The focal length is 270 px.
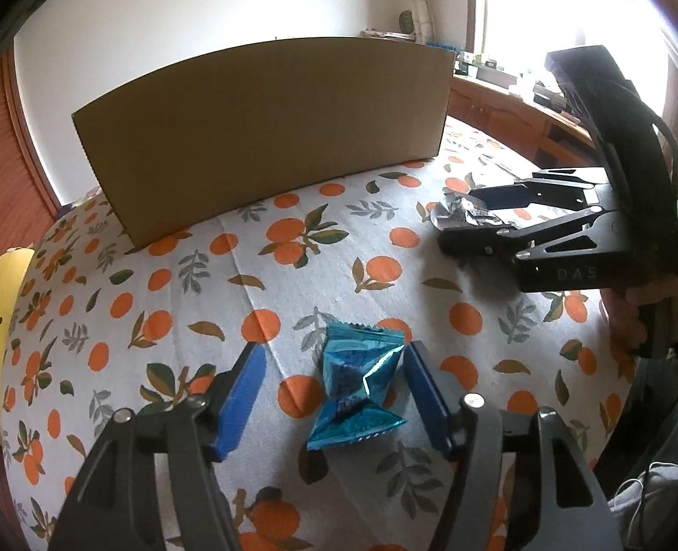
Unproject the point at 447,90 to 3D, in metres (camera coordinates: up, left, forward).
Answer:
(0.177, -0.104, 0.198)

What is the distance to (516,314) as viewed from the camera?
0.138 m

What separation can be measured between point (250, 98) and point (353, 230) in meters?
0.114

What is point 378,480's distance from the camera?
0.282ft

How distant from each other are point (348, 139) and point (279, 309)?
0.480ft

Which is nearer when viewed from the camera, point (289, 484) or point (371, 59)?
point (289, 484)

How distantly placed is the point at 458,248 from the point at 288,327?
113 millimetres

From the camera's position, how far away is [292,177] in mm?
202

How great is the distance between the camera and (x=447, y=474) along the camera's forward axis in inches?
3.35

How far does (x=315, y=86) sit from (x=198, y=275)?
14.9 cm

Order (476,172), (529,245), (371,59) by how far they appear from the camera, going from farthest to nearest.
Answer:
(476,172), (371,59), (529,245)

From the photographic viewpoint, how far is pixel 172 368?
11.5cm

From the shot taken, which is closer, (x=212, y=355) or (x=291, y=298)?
(x=212, y=355)

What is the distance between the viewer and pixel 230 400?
0.074 metres

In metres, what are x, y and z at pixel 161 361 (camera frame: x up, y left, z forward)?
(-0.046, 0.095, 0.116)

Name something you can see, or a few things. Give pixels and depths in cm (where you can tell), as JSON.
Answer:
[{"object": "yellow pillow", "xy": [5, 294]}, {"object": "blue snack", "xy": [357, 382], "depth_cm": 9.6}, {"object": "cardboard box", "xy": [267, 132], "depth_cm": 16.3}, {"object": "orange-print sheet", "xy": [293, 232], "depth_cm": 18.0}]

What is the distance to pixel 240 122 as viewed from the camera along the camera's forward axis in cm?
14.8

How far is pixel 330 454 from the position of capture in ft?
0.308
